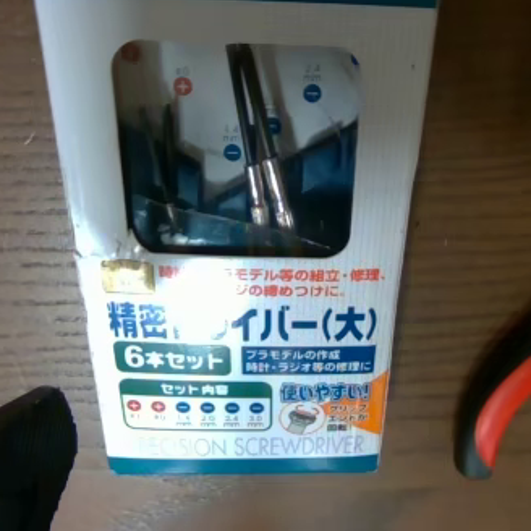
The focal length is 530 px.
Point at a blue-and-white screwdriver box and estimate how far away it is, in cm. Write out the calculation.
Pixel: (240, 337)
Opposite edges: (70, 211), (407, 211)
Apparent span = 407 - 70 = 337 px
True span ~ 7.3 cm
Depth = focal length * true span / apparent span = 530 * 7.3 / 337 = 11.5 cm
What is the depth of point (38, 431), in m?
0.085
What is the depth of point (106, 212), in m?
0.113
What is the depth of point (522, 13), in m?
0.121
